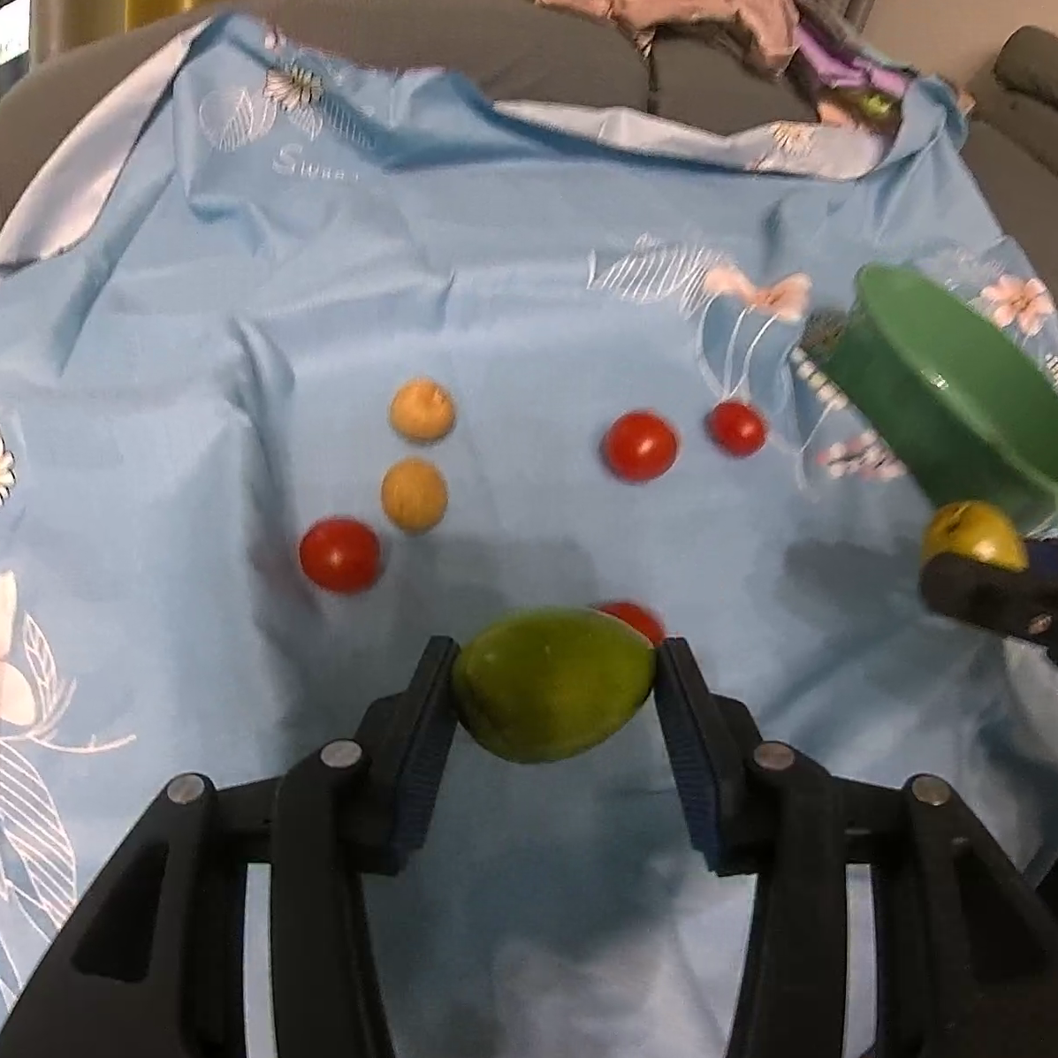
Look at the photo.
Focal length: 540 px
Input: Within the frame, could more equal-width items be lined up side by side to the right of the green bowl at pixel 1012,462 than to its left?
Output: no
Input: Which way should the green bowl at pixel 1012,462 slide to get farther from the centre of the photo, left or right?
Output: right
